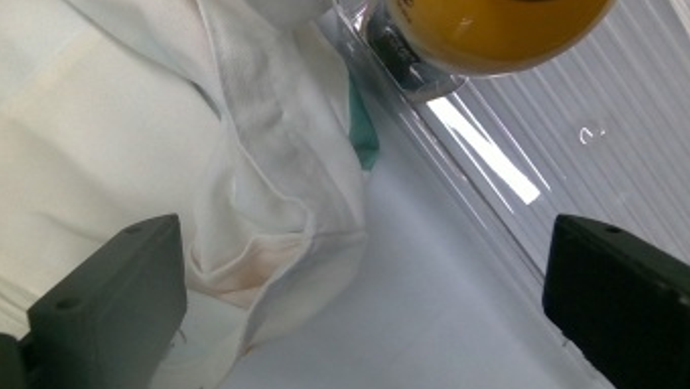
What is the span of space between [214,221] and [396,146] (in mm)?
105

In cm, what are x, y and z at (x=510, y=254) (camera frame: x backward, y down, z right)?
(-25.1, 3.4, 9.3)

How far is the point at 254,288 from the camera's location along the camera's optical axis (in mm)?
215

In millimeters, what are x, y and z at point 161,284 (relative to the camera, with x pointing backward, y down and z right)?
(-84, 18, -36)

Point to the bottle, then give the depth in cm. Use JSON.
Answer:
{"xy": [504, 5], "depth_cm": 9.7}

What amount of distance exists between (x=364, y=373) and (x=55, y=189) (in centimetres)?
20.6

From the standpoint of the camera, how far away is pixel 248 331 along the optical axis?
0.151 meters

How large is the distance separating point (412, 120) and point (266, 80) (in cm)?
9.8

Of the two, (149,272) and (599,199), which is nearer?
(149,272)

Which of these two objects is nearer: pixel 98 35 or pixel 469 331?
pixel 98 35

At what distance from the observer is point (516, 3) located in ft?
0.316

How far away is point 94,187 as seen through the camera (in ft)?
0.784

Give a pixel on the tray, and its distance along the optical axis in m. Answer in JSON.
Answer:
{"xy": [626, 138], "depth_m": 0.245}

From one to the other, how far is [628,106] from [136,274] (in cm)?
25.9

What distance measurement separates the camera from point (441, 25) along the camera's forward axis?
0.345 ft

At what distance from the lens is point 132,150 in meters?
0.238

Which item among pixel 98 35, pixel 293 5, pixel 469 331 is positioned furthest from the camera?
pixel 469 331

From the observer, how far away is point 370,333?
25.7cm

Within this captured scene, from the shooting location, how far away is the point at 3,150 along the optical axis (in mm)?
232
